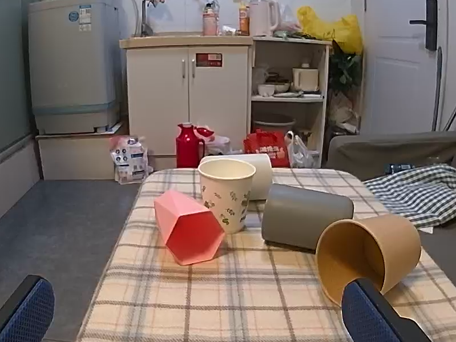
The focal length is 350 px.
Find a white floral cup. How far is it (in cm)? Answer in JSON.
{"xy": [226, 192], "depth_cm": 41.9}
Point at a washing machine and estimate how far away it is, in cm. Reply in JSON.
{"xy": [73, 63], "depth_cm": 178.5}
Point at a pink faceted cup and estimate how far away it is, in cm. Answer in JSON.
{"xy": [187, 226], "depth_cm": 36.9}
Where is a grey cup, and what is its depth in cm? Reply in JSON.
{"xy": [303, 214], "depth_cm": 38.3}
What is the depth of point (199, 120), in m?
2.00
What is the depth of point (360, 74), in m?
2.05
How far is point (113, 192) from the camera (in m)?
1.84
